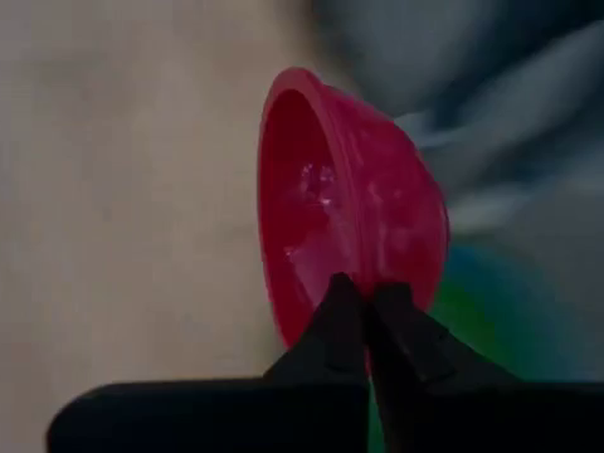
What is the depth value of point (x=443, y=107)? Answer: Estimated at 37 cm.
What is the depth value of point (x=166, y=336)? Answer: Estimated at 33 cm.
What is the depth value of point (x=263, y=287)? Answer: Estimated at 34 cm.
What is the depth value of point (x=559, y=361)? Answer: Estimated at 32 cm.
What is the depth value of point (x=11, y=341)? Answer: Estimated at 33 cm.
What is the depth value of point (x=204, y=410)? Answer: Estimated at 4 cm.
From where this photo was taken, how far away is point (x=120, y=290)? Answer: I'd estimate 34 cm.
